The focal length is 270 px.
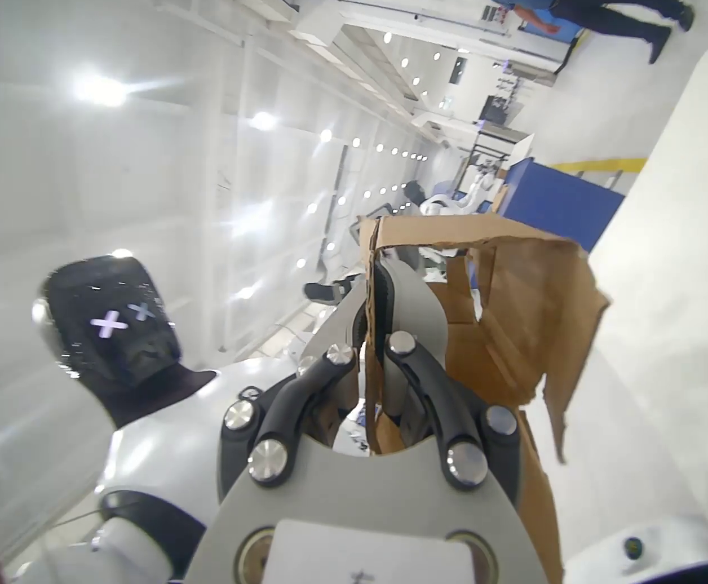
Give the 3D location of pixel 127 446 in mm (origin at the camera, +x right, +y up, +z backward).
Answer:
(-299, -205, -353)

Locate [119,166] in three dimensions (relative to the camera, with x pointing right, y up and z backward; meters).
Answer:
(-2.511, 1.343, -2.750)

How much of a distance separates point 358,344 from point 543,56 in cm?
583.3

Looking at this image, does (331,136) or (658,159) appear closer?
(658,159)

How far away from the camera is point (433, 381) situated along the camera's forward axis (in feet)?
0.247

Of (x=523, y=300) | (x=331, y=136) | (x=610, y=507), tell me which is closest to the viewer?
(x=523, y=300)

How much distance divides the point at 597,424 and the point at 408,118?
7.619m

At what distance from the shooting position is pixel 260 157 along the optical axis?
4.058m

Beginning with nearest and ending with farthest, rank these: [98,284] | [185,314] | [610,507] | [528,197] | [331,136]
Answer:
[610,507], [98,284], [528,197], [185,314], [331,136]

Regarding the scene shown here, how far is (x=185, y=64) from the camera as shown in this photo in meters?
2.860

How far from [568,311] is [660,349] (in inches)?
16.51

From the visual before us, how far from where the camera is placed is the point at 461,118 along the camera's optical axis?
5723 mm

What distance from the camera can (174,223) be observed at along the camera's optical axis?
3419 mm

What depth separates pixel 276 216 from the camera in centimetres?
474.4

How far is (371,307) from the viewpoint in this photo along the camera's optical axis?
0.358ft

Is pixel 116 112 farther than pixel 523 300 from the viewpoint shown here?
Yes

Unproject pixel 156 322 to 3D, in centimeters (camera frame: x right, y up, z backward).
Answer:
(-31.5, -4.9, -43.5)

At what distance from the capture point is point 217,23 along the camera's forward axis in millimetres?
2915

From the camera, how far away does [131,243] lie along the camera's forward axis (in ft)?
10.166

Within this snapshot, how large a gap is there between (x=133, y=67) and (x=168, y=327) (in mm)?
3721

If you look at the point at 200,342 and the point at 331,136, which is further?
the point at 331,136

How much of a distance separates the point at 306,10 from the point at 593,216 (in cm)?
469.6

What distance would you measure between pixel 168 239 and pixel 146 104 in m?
1.536
